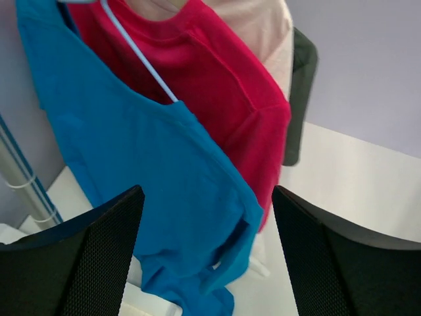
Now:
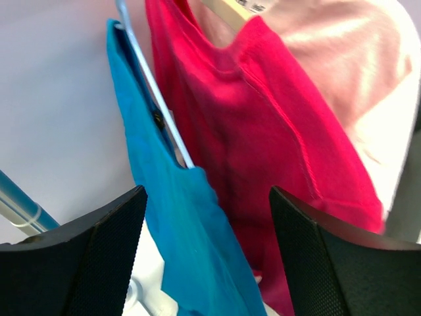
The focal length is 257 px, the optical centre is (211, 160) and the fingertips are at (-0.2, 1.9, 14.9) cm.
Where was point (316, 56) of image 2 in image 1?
[232, 24]
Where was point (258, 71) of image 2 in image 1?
[202, 35]
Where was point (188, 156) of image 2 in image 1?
[171, 92]
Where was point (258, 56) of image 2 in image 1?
[201, 24]
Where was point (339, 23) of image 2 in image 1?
[246, 1]
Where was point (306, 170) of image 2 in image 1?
[244, 96]
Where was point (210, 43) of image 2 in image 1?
[143, 18]
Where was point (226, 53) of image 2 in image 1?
[168, 24]
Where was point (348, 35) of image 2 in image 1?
[253, 9]
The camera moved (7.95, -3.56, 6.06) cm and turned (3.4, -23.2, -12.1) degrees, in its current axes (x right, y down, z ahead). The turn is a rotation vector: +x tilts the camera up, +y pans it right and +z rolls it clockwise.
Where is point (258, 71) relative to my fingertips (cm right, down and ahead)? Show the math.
Match in image 1: (202, 35)
Lens distortion: small
Corrected for the turn = (202, 35) rotated by (-3.4, 23.2, 12.1) degrees = (336, 55)
Disparity in x = 336 - 258 = 78 px
Pixels from centre = 336 - 211 = 125 px
Depth = (focal length * move right - pixels from centre * move ahead) / disparity = (257 * 7.95 - 125 * 6.06) / 78 = (2043.15 - 757.5) / 78 = 1285.65 / 78 = 16.5 cm
Right of the camera = (x - centre x) * depth / focal length = (258 - 211) * 16.5 / 257 = 3.0 cm
Down from the camera = (y - centre y) * depth / focal length = (71 - 160) * 16.5 / 257 = -5.7 cm
Offset = (right, down, depth) - fingertips = (3.0, -5.7, 16.5) - (-0.2, 1.9, 14.9) = (3.2, -7.6, 1.6) cm
Between the fingers? no
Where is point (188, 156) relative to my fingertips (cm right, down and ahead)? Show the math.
Match in image 1: (171, 92)
Lens distortion: small
Corrected for the turn = (171, 92) rotated by (-3.4, 23.2, 12.1) degrees = (290, 111)
Disparity in x = 290 - 188 = 102 px
Pixels from centre = 290 - 211 = 79 px
Depth = (focal length * move right - pixels from centre * move ahead) / disparity = (257 * 7.95 - 79 * 6.06) / 102 = (2043.15 - 478.74) / 102 = 1564.41 / 102 = 15.3 cm
Right of the camera = (x - centre x) * depth / focal length = (188 - 211) * 15.3 / 257 = -1.4 cm
Down from the camera = (y - centre y) * depth / focal length = (156 - 160) * 15.3 / 257 = -0.2 cm
Offset = (right, down, depth) - fingertips = (-1.4, -0.2, 15.3) - (-0.2, 1.9, 14.9) = (-1.2, -2.1, 0.4) cm
Between the fingers? no
